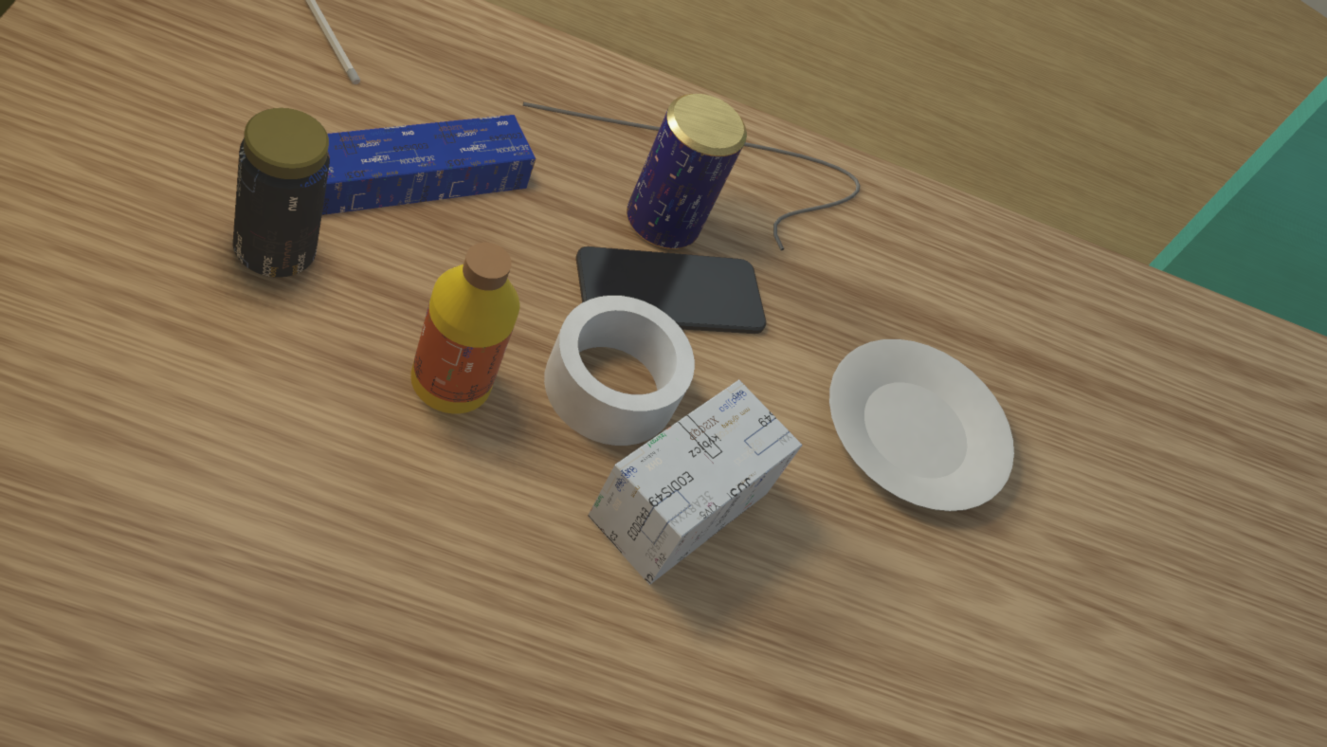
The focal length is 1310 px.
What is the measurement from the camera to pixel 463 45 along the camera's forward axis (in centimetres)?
116.7

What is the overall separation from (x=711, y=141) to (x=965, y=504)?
34.4 cm

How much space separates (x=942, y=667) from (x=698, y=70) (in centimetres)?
192.5

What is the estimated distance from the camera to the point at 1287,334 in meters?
1.291

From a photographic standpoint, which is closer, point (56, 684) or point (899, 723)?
point (56, 684)

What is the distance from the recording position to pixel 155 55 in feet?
3.454

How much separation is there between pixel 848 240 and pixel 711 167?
0.206 metres

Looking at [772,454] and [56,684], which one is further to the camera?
[772,454]

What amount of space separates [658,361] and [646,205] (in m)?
0.143

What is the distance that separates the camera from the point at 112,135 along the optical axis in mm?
995

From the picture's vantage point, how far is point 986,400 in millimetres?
1095

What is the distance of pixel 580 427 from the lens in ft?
3.163

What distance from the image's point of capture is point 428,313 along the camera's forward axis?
889mm

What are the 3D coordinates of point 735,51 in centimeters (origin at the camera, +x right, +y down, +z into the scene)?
(15.0, -67.5, 275.2)

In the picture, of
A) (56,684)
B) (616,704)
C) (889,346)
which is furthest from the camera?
(889,346)

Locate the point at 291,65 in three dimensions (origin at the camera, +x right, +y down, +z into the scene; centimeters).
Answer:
(-30.9, -25.6, 109.1)

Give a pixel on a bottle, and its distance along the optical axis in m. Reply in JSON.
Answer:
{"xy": [465, 331], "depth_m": 0.869}

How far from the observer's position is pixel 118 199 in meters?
0.964

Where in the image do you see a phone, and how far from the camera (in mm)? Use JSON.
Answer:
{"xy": [678, 286], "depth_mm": 1071}
